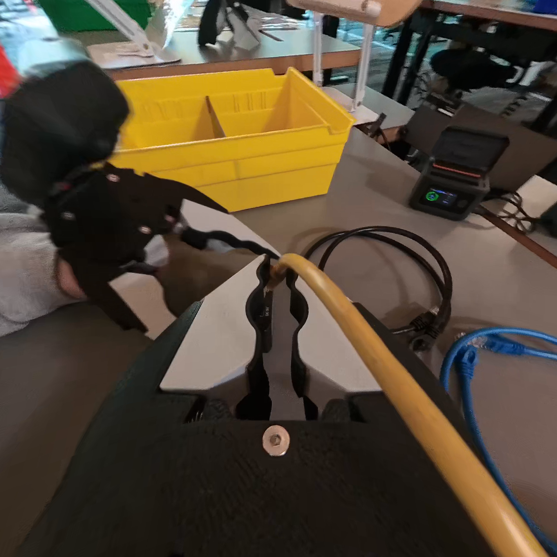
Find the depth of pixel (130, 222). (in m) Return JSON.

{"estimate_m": 0.165}

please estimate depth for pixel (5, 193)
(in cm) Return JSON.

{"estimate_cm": 140.0}

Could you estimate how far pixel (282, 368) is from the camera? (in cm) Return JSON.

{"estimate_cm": 20.6}

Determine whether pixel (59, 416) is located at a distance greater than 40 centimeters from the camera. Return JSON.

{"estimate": false}

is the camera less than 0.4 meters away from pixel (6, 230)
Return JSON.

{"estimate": true}

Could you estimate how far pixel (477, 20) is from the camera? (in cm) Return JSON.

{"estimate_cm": 124.9}

